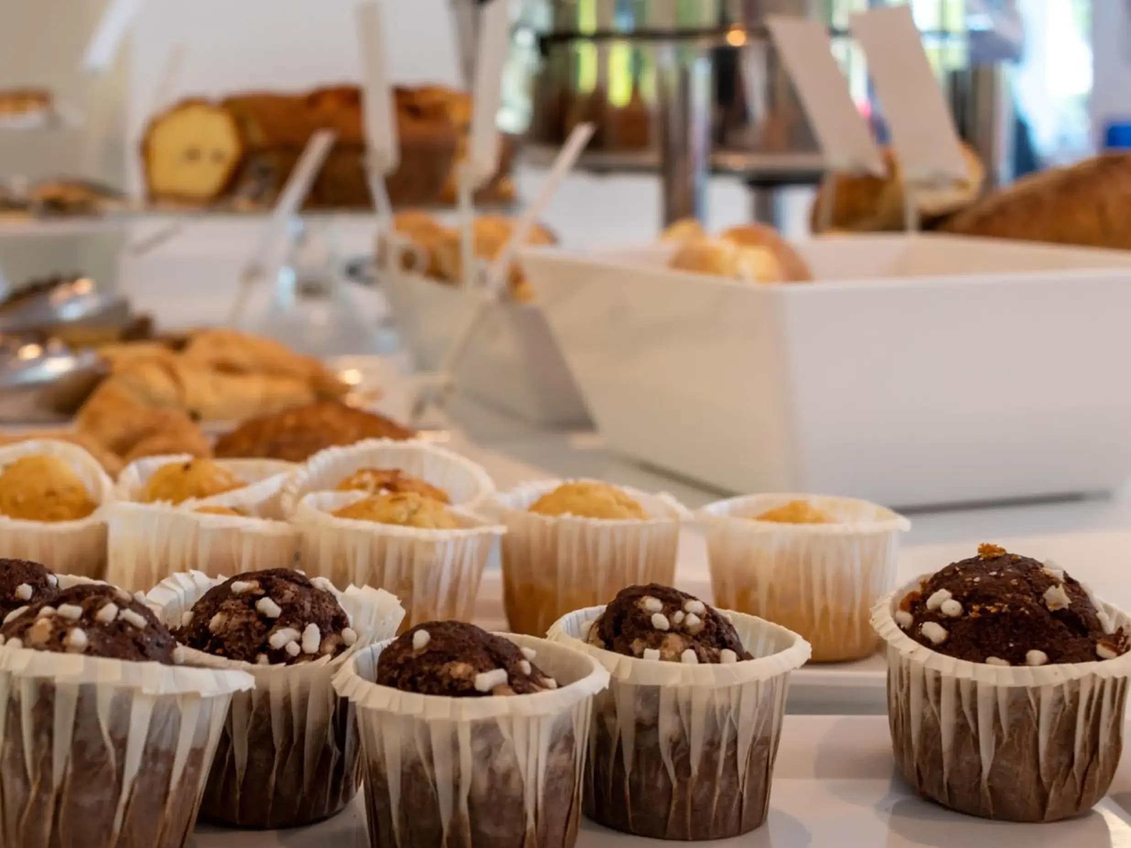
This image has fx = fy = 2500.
the paper muffin liner @ 91,754 observed depth	66.4 cm
nearer item, pixel 1111,416 vs the brown paper wrapper @ 475,767	the brown paper wrapper @ 475,767
the chocolate muffin @ 282,706 z distance from camera	71.2 cm
range the brown paper wrapper @ 475,767 to the paper muffin liner @ 91,754	10.3 cm
nearest pick (pixel 977,778, pixel 628,310)	pixel 977,778
depth to pixel 411,719	67.8 cm
estimated 3D distance, the chocolate muffin @ 282,706 to pixel 411,719	5.1 cm
